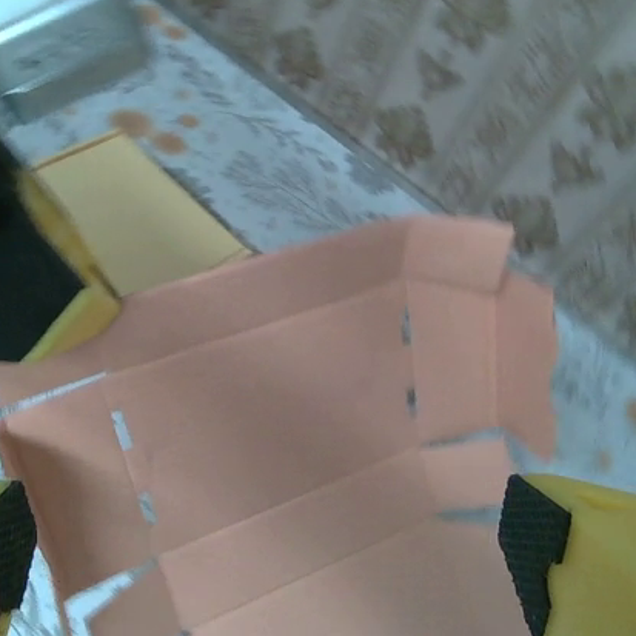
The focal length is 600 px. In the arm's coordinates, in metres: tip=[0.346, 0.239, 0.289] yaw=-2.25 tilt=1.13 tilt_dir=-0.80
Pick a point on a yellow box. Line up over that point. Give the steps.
Yellow box: pixel (134, 217)
Spot straight below the gripper: below the image
Offset right in the image ≈ -0.035 m
Offset up in the image ≈ 0.269 m
Image right, in the arm's axes = (cos(yaw), sin(yaw)) = (cos(-2.25), sin(-2.25)) = (-0.628, -0.778)
Image up, in the arm's axes = (-sin(yaw), cos(yaw)) = (0.778, -0.628)
Move = offset right · image right + offset up · image up = -0.035 · (-0.628, -0.778) + 0.269 · (0.778, -0.628) = (0.231, -0.142) m
Goal = tip + move = (0.346, 0.239) + (0.231, -0.142) = (0.577, 0.097) m
Length of the move = √(0.231² + (-0.142)²) = 0.271 m
Lined up before the move (within 0.02 m)? 0.271 ≥ 0.02, so no
